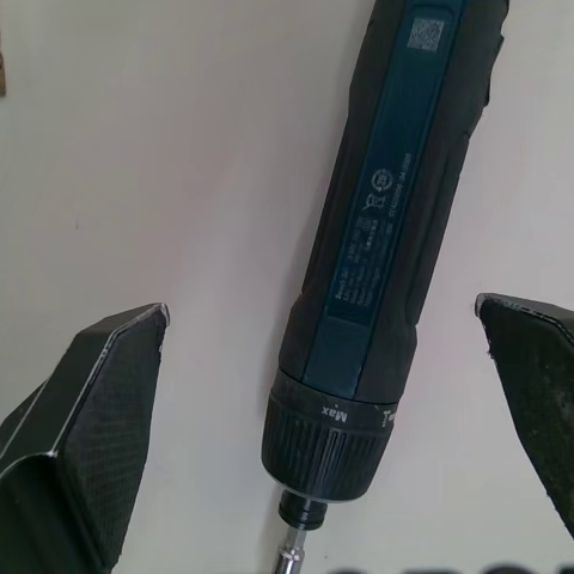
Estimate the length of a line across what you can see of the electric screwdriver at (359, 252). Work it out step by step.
Actual span ≈ 3.4 cm
Edges: (314, 240), (432, 272)
Apparent span = √((432 - 314)² + (272 - 240)²) = 122 px
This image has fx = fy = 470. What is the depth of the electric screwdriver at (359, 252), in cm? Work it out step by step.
Depth = focal length · actual span / apparent span = 470 · 3.4 / 122 = 13.1 cm
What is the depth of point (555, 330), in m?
0.08
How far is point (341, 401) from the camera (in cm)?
12.8
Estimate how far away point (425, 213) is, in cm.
12.6
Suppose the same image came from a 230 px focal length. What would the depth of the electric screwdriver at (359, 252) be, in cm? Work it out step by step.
Depth = focal length · actual span / apparent span = 230 · 3.4 / 122 = 6.4 cm
